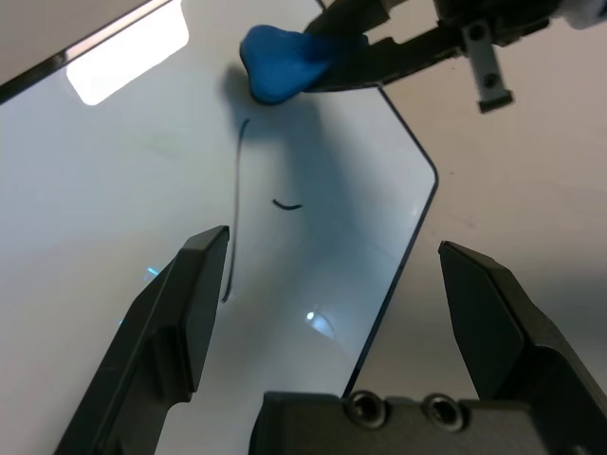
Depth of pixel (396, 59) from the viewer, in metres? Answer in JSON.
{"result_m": 0.184}
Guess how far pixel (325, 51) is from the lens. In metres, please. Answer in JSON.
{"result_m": 0.204}
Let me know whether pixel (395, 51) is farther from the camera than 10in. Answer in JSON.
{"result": false}
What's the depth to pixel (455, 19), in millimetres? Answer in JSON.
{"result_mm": 165}
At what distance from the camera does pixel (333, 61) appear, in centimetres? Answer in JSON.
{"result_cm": 20.7}
